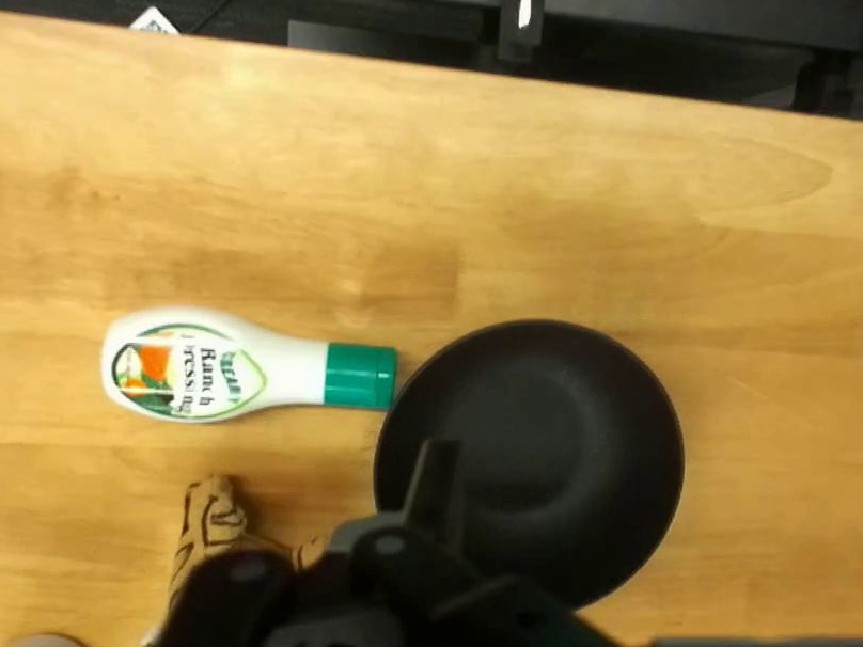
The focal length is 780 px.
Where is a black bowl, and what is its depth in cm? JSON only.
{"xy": [536, 392], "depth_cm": 47.4}
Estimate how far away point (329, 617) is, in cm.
11.0
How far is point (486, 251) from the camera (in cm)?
45.7
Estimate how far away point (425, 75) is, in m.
0.43
